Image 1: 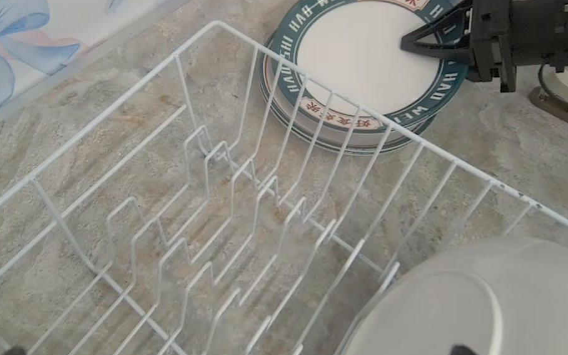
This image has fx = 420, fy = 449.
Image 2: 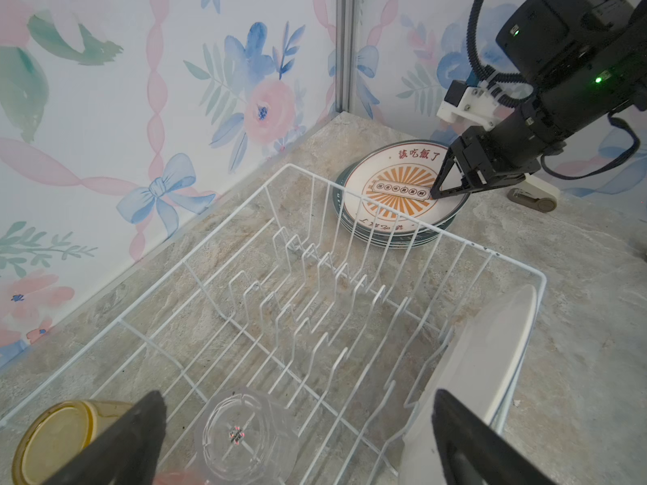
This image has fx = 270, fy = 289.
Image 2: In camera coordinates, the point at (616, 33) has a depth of 255 mm.
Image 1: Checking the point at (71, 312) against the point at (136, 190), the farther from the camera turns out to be the point at (136, 190).
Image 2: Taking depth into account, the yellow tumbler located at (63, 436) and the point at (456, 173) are 532 mm apart.
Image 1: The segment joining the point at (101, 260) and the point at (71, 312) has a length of 44 mm.
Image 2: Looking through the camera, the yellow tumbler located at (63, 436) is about 203 mm away.
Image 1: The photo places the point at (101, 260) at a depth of 363 mm.
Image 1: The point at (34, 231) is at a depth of 367 mm.
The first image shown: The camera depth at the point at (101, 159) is 411 mm.
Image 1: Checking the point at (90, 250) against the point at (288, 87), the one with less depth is the point at (90, 250).
